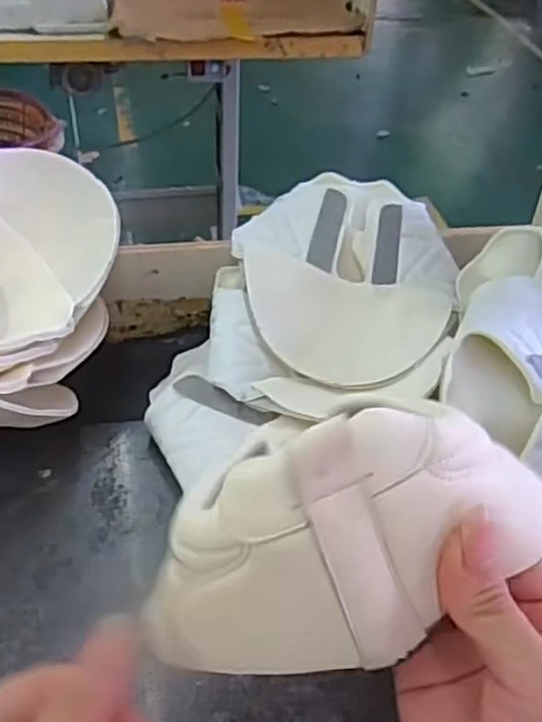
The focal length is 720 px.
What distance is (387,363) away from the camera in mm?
517

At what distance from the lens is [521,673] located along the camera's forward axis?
0.692 feet

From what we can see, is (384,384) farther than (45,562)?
Yes

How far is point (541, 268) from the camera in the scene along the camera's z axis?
541mm

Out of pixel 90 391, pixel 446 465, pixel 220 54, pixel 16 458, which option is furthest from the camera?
pixel 220 54

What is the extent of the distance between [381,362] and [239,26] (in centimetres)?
107.9

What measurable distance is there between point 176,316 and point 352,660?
447mm

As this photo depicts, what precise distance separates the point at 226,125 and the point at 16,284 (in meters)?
1.293

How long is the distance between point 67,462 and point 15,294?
13.2cm

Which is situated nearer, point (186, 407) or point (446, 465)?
point (446, 465)

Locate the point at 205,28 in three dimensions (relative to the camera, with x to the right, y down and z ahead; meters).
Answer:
(-0.116, -0.574, 1.310)

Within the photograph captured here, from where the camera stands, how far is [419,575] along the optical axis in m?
0.229

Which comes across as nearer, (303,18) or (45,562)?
(45,562)

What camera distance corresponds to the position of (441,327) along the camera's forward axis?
542 mm

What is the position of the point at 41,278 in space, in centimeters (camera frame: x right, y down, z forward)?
(-17.2, -6.1, 54.3)

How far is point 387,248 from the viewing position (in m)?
0.571

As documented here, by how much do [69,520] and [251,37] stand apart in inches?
43.87

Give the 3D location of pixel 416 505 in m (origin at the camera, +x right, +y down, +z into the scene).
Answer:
(0.045, 0.046, 0.223)

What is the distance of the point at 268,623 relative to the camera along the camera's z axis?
233mm

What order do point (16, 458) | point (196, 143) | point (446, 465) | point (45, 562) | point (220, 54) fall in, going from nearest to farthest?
1. point (446, 465)
2. point (45, 562)
3. point (16, 458)
4. point (220, 54)
5. point (196, 143)

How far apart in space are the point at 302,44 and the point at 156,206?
0.698 m

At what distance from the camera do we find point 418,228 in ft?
1.940

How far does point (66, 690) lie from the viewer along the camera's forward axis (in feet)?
0.736
